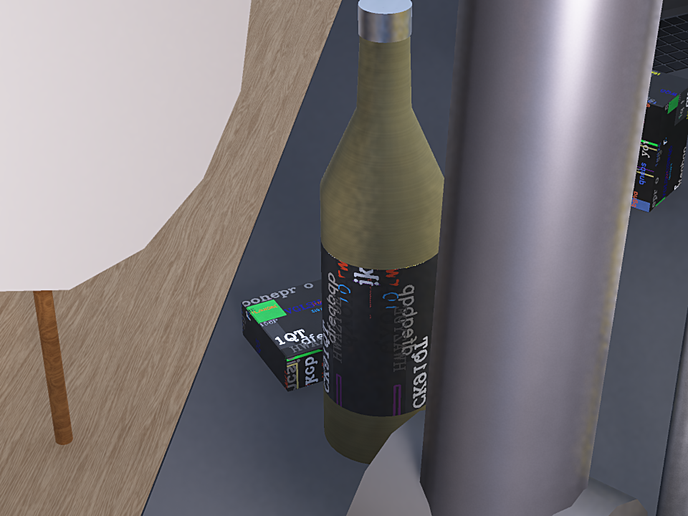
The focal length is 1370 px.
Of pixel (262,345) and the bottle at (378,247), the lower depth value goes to the bottle at (378,247).
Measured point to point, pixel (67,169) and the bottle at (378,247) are 52.3 centimeters apart.
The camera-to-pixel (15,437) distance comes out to 219.9 centimeters.
